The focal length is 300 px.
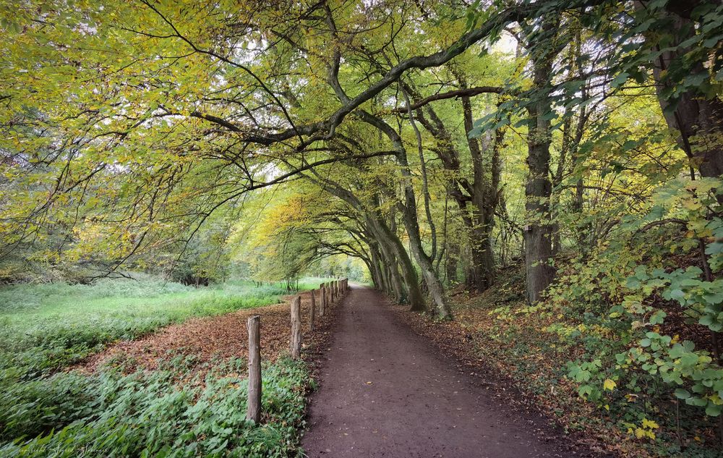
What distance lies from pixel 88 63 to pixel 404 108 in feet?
23.6

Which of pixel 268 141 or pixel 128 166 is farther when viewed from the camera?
pixel 268 141

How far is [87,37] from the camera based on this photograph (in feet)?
12.9

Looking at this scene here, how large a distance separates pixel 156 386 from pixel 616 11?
758 cm

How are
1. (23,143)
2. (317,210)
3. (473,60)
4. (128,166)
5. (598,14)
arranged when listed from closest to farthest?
(598,14) < (23,143) < (128,166) < (473,60) < (317,210)

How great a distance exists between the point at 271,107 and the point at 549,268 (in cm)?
887

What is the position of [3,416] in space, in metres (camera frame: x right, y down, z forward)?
(-4.06, 2.13, 3.43)

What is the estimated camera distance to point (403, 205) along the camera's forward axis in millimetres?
11938

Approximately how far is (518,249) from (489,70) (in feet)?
29.7

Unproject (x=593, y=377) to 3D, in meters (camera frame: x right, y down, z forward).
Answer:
(3.13, 2.00, 4.08)

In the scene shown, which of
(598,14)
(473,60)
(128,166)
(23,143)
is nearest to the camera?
(598,14)

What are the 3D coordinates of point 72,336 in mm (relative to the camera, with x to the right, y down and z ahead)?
(-7410, 2745, 7734)

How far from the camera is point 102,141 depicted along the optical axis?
4.93m

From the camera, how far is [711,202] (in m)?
2.20

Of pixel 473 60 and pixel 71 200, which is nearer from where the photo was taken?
pixel 71 200

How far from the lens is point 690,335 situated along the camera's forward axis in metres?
3.79

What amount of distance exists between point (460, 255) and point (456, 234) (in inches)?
154

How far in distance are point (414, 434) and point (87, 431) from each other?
357 centimetres

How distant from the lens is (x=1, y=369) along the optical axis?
5094 mm

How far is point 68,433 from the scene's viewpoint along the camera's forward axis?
299cm

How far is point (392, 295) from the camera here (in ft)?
70.3

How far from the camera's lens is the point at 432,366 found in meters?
6.19

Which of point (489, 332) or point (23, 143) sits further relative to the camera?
point (489, 332)
